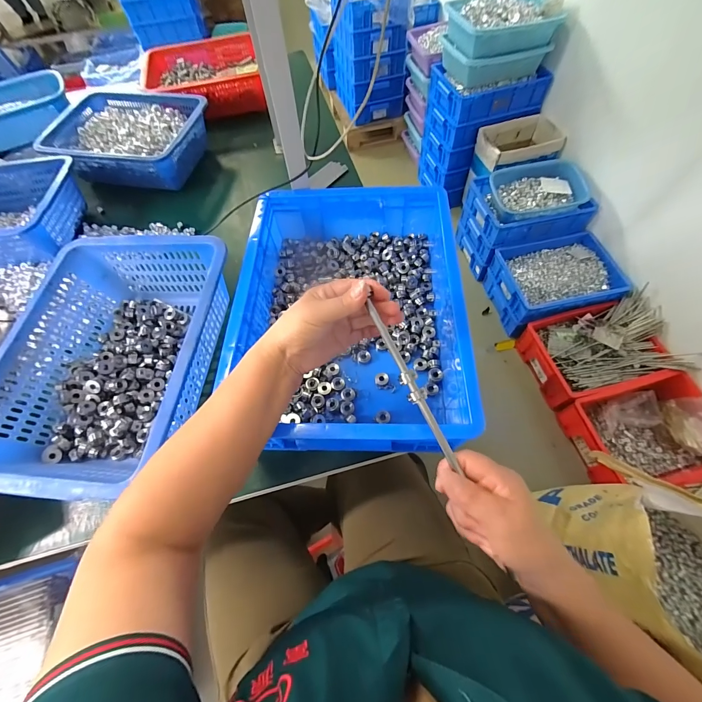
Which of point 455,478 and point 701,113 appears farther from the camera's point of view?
point 701,113

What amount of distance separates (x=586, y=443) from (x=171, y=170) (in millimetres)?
1386

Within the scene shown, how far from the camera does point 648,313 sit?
1.24m

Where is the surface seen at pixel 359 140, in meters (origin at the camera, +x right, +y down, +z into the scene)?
(0.055, -1.326, 2.076)

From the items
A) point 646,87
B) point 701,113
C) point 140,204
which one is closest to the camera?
point 140,204

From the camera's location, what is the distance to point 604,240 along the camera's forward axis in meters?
1.36

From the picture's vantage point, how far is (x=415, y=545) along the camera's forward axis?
0.50m

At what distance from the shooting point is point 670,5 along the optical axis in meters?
1.07

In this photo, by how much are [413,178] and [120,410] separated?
2344 mm

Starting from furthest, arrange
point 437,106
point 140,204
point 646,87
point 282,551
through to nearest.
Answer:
point 437,106
point 646,87
point 140,204
point 282,551

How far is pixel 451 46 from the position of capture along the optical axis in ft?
4.42

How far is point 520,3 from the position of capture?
1255 mm

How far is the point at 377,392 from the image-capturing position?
476 mm

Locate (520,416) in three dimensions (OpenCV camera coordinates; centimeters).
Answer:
(64.3, 24.8, 124.6)

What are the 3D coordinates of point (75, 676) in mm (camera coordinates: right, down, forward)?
(-149, 176, 178)

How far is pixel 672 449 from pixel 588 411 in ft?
0.83

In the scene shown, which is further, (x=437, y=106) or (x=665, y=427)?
(x=437, y=106)

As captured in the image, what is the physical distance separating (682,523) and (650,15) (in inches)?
62.76

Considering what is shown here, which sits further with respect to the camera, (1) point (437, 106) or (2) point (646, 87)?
(1) point (437, 106)

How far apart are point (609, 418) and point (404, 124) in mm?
1926

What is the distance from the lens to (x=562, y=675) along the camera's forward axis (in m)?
0.21

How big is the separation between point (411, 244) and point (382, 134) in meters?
1.91

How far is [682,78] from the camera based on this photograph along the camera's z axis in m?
1.12
